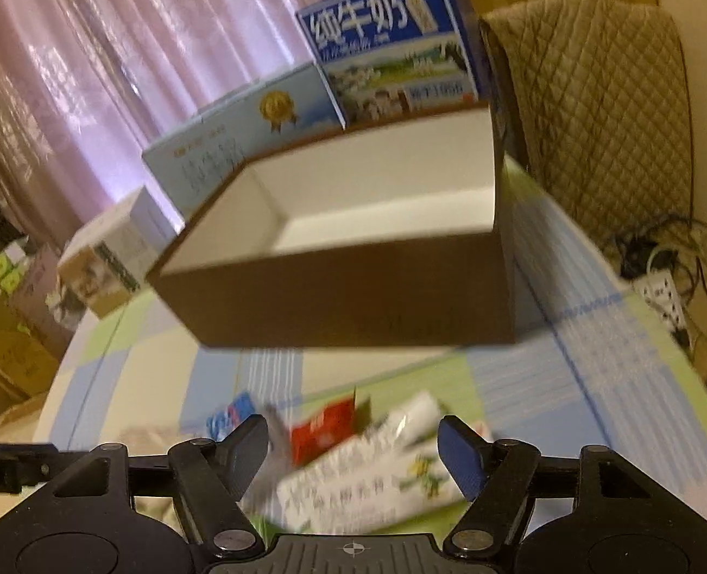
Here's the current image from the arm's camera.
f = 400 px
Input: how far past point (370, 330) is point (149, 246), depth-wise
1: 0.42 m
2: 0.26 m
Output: 2
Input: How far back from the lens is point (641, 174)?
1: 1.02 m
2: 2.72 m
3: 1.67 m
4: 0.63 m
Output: 4
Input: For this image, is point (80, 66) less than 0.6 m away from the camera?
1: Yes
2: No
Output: 2
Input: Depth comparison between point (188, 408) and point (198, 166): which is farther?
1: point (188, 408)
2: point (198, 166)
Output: 2
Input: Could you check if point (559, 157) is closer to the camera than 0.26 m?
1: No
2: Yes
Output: 1
